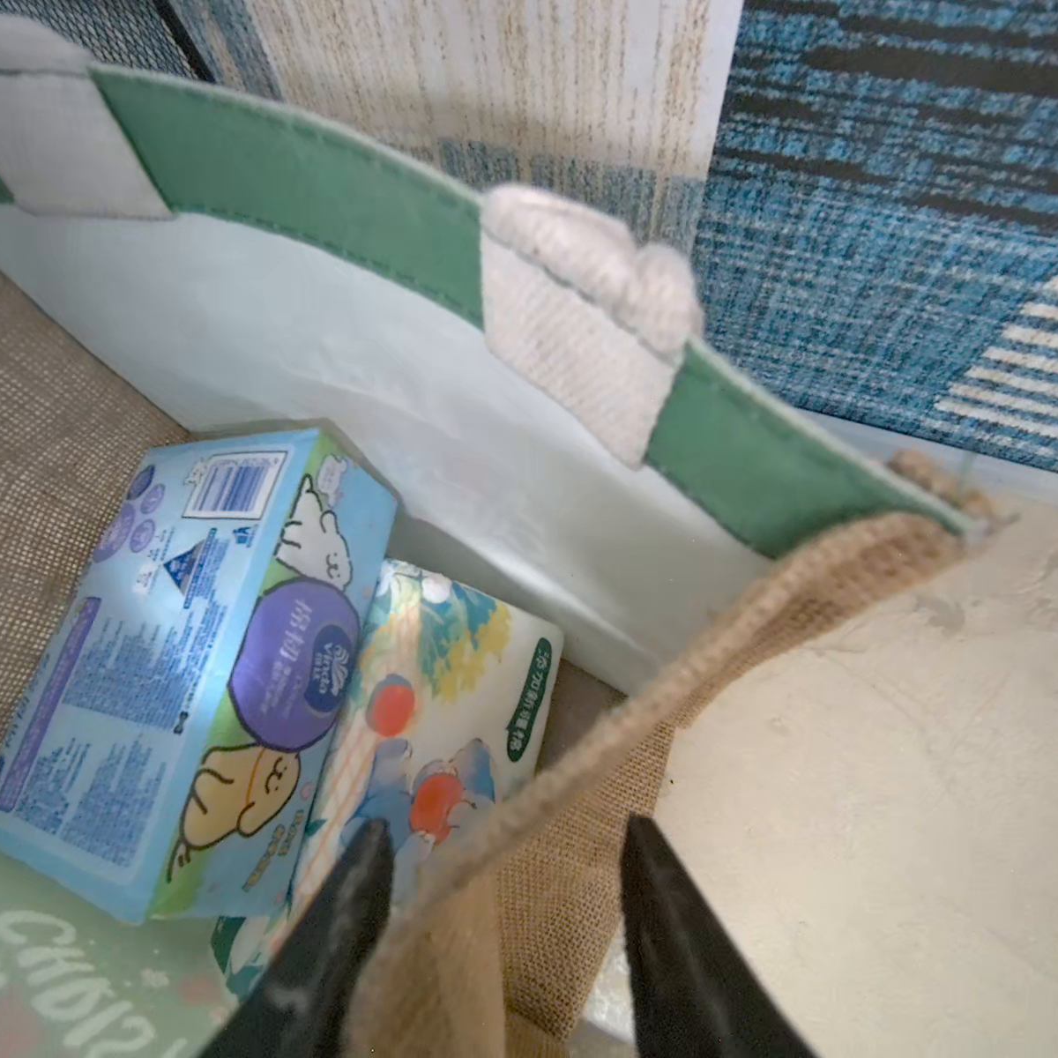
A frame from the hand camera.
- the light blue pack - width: 10.4 centimetres
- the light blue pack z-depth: 17.8 centimetres
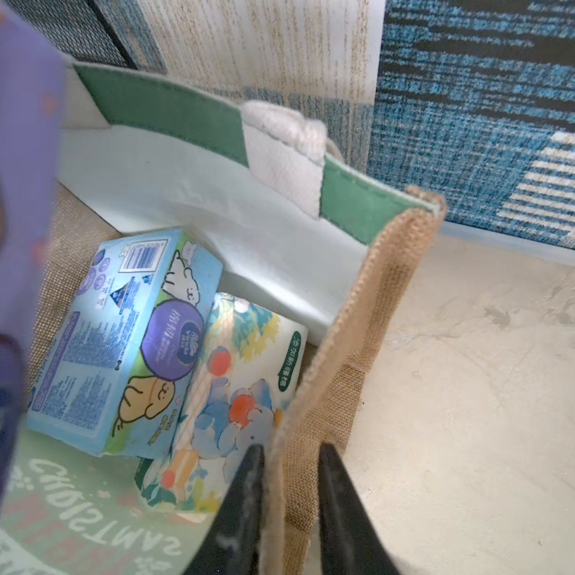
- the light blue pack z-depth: 20.2 centimetres
